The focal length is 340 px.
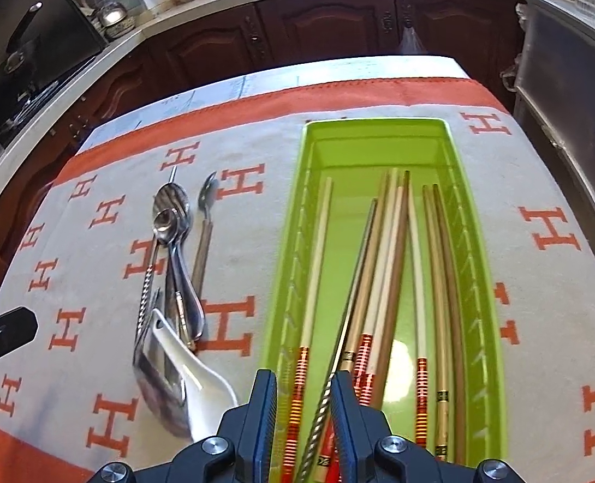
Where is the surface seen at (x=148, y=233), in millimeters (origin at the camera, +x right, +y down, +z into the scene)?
(-145, -12, 305)

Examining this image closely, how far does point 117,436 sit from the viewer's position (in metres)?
0.185

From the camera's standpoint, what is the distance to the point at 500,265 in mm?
206

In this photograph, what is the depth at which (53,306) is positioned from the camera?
28.2 centimetres

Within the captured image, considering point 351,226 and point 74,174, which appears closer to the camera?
point 351,226

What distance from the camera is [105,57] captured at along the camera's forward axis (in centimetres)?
65.8

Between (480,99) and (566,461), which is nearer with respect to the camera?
(566,461)

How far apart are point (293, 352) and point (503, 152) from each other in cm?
27.2

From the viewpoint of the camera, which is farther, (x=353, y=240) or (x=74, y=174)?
(x=74, y=174)

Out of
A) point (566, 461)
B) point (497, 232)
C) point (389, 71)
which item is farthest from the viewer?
point (389, 71)

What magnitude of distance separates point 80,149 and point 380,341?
0.628m

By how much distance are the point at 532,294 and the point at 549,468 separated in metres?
0.116

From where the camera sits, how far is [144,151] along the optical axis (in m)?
0.417

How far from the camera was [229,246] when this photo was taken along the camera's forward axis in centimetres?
26.8

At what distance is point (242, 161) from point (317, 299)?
0.185 m

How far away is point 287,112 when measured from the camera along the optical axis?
382 mm

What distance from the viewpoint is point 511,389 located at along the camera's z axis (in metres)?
0.153

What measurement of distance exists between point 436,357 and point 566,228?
0.555ft

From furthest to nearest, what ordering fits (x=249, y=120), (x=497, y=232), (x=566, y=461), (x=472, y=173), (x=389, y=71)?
(x=389, y=71) → (x=249, y=120) → (x=472, y=173) → (x=497, y=232) → (x=566, y=461)

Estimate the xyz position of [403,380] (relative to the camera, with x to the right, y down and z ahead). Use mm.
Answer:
(61, 78, 173)

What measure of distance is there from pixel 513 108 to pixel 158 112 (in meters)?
1.020

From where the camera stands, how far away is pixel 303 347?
0.194m

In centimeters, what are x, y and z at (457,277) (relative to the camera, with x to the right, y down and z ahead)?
(10.5, 2.1, 20.2)
